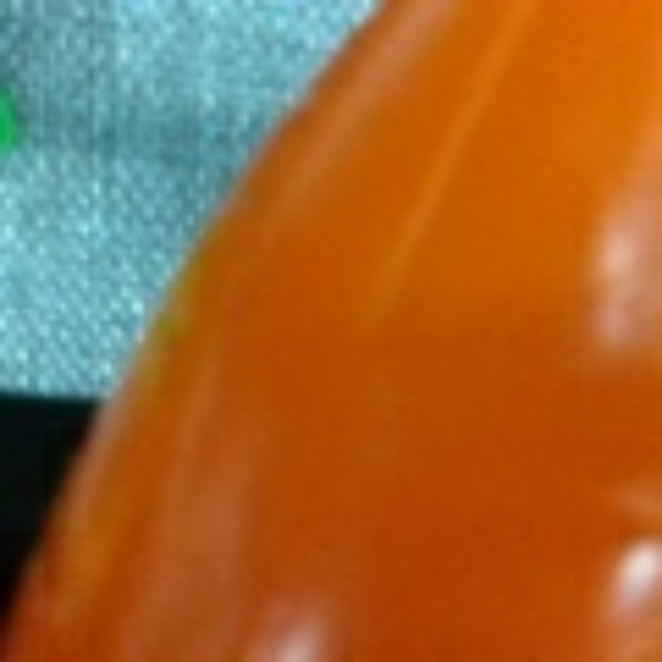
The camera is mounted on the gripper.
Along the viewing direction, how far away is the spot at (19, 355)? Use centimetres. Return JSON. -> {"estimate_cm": 11.1}
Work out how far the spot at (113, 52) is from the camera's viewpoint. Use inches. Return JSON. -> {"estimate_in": 4.1}
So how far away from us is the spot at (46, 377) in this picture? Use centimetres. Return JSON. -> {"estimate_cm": 11.1}
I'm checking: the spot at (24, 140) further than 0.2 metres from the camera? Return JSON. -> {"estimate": false}
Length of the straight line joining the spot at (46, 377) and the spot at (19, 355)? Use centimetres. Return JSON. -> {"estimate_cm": 0.5}
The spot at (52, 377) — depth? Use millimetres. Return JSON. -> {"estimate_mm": 111}
